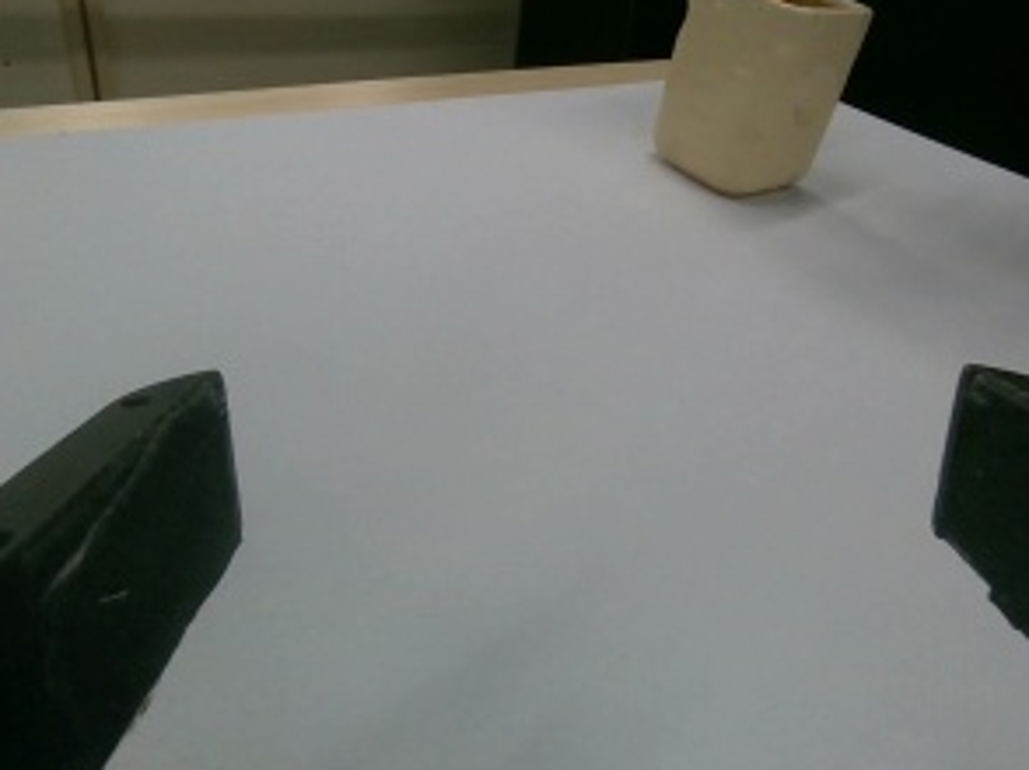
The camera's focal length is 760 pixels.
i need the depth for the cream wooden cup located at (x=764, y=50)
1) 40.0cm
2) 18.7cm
1

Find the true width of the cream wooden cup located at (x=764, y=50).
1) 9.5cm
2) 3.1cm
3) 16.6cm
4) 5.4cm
1

